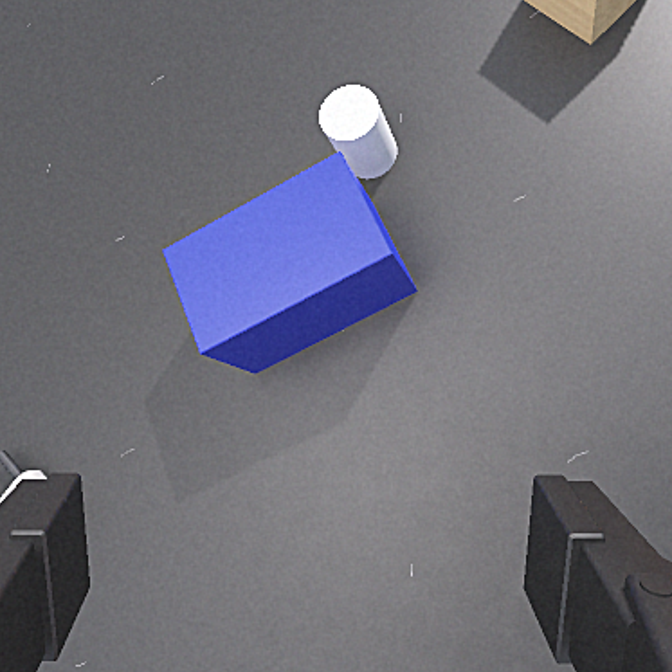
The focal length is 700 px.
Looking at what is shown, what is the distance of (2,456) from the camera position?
0.29 metres

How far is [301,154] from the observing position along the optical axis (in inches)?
11.45

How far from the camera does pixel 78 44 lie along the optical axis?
0.34 meters

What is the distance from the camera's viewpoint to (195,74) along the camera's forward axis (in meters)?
0.31

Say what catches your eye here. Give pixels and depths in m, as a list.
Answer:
- block (287, 269): 0.228 m
- cylinder (359, 130): 0.246 m

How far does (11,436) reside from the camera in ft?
1.00

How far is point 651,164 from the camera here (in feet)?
0.82

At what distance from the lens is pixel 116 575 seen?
278 mm

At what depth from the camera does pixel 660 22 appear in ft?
0.85
